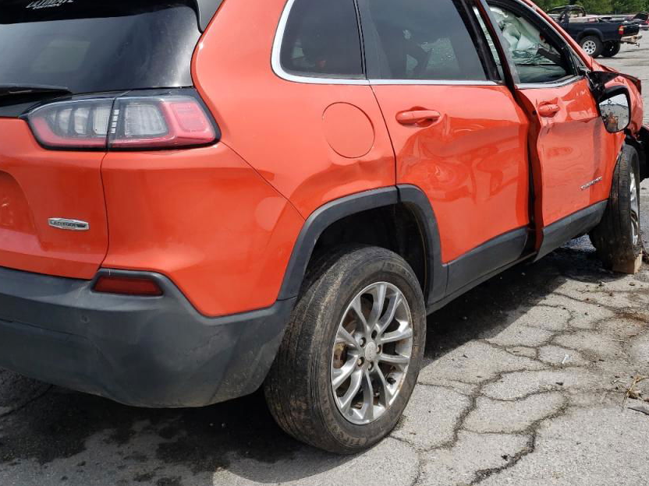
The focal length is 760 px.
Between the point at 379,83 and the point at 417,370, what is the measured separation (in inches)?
44.1

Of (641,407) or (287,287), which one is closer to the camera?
(287,287)

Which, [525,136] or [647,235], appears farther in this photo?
[647,235]

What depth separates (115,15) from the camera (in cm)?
239

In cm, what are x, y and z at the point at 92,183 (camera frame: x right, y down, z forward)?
(-66, -17, 211)

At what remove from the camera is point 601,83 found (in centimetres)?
437

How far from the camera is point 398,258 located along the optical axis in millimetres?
2836

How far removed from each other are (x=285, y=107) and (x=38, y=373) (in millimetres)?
1120

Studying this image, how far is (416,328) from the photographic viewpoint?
9.71 feet

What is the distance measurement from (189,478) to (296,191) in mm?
1087

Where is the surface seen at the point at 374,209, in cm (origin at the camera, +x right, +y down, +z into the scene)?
(19, -13, 285)

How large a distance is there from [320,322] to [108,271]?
0.72 m

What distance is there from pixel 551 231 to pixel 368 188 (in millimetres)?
1593

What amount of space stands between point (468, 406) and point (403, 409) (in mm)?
363

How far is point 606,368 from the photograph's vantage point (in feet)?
11.7

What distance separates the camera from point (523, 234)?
3684 mm

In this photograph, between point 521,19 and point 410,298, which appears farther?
point 521,19

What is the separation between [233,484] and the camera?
2613mm

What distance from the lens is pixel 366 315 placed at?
9.17 feet

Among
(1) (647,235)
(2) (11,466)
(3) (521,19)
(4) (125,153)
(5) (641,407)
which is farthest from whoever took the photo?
(1) (647,235)

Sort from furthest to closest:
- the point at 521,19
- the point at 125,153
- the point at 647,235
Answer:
the point at 647,235, the point at 521,19, the point at 125,153

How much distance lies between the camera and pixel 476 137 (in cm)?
319

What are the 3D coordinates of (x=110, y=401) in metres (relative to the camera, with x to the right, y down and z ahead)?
(-0.91, 0.67, 3.22)
